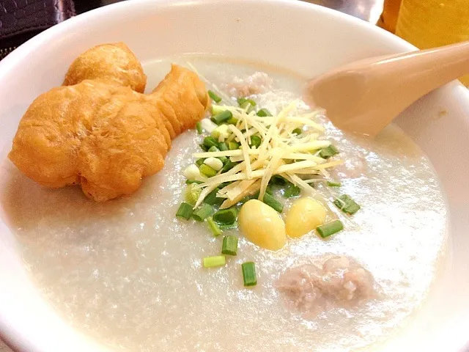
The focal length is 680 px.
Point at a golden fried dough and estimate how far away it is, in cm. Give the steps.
Position in the image: (106, 125)
Opposite edges: (14, 163), (203, 83)
Size in the image = √((203 - 14)² + (163 - 83)²) = 205 px
True size ≈ 7.2 cm
Depth = focal length × true size / size in the image = 680 × 7.2 / 205 = 23.9 cm
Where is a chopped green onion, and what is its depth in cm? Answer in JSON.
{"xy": [346, 204], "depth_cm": 25.1}
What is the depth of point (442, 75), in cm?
27.3
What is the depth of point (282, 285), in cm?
22.8
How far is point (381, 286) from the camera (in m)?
0.232
